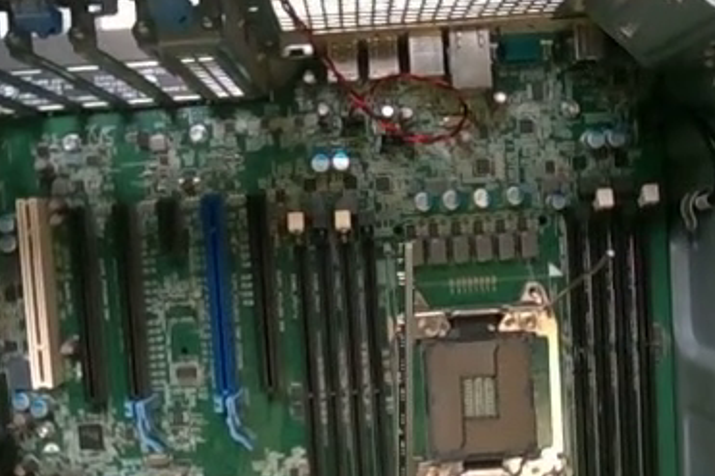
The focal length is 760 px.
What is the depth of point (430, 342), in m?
0.352
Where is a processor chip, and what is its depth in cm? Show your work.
Location: (476, 382)
Opposite edges: (478, 340), (483, 462)
Size in the image = √((483 − 478)² + (462 − 340)²) = 122 px
Actual size ≈ 5.7 cm
Depth = focal length × actual size / size in the image = 760 × 5.7 / 122 = 35.5 cm
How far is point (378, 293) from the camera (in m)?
0.352
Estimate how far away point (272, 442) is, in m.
0.356
